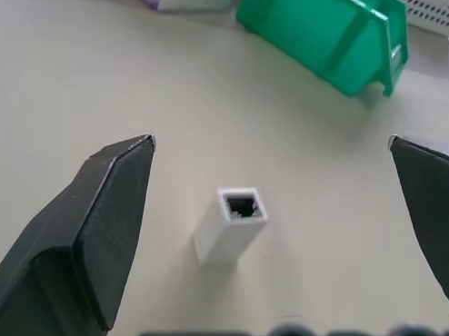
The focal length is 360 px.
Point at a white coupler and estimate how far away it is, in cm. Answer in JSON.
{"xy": [229, 224], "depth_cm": 14.4}
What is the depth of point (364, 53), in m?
0.309
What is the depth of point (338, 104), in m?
0.329
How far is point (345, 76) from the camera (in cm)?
33.0
